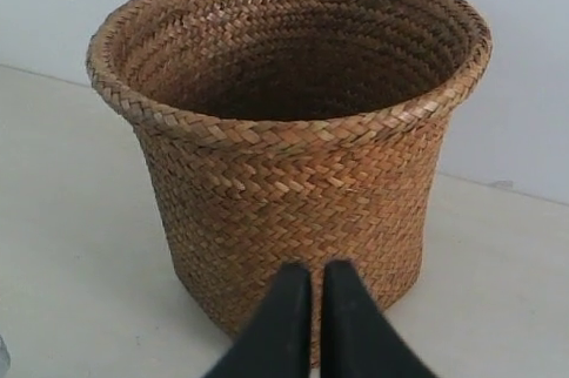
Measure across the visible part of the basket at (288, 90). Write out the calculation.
Actual size: about 23.2 cm
Edges: (91, 80), (428, 190)
Size in pixels = sqrt((428 - 91)^2 + (190 - 80)^2) = 354 px
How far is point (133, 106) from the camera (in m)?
0.322
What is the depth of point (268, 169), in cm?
32.3
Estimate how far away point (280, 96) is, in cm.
57.5
